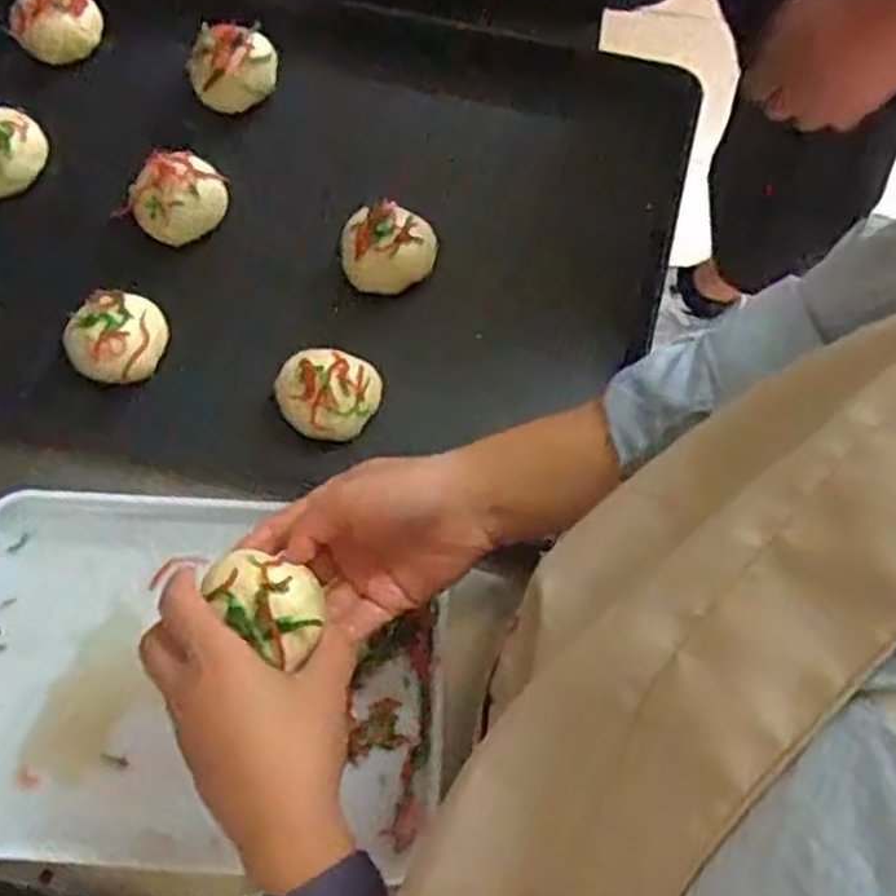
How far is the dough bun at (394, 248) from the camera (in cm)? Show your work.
Edge pixels: (338, 248), (438, 248)
True span ≈ 7.3 cm
Apparent span = 438 - 338 = 100 px
Focal length ≈ 950 px
Depth = focal length * true span / apparent span = 950 * 7.3 / 100 = 69.3 cm
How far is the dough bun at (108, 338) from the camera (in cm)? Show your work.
Edge pixels: (61, 338), (169, 338)
True span ≈ 7.7 cm
Apparent span = 169 - 61 = 108 px
Depth = focal length * true span / apparent span = 950 * 7.7 / 108 = 67.7 cm
